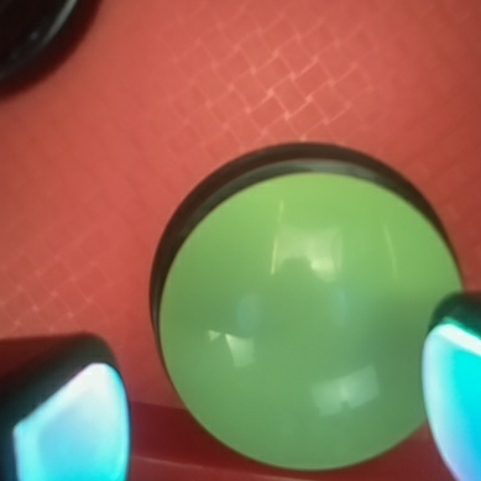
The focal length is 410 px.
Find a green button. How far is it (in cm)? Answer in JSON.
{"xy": [303, 292], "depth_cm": 8.9}
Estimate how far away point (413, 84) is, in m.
0.12
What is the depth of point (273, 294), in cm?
8.9
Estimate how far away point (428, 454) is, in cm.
12.3
